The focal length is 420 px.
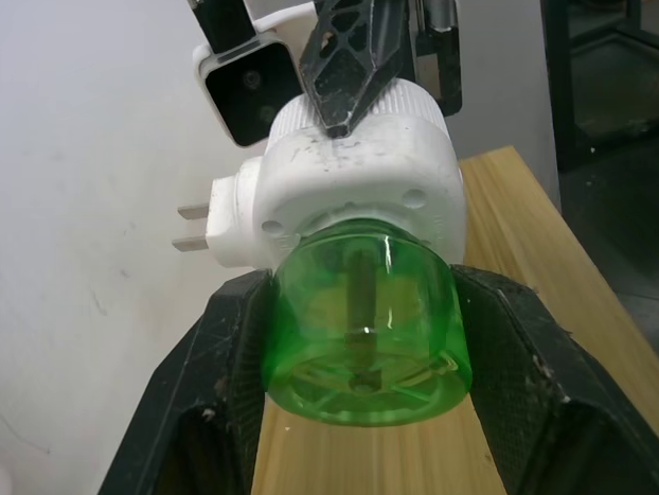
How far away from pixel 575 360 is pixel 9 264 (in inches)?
10.72

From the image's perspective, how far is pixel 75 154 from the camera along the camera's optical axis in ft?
0.934

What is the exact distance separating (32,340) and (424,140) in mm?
243

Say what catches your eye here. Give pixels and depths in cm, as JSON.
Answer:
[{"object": "green liquid bottle", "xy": [364, 328], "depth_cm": 7.5}]

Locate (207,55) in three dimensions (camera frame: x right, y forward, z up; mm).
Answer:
(-51, 172, 80)

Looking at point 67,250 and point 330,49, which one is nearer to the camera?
point 330,49

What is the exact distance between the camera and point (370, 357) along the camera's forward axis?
0.077m

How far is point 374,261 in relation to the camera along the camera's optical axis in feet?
0.271

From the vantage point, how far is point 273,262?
11.2cm

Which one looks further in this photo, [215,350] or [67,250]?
[67,250]

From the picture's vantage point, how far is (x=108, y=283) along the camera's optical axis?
28.0 centimetres

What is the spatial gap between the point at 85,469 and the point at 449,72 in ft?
0.913

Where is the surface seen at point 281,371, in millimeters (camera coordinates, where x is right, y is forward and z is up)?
(-9, 80, -24)

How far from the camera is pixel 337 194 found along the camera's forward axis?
0.299 feet

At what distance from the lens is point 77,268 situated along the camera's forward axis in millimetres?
264

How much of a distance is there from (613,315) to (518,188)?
0.698 feet

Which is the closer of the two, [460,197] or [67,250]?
[460,197]

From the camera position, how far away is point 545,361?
61 millimetres
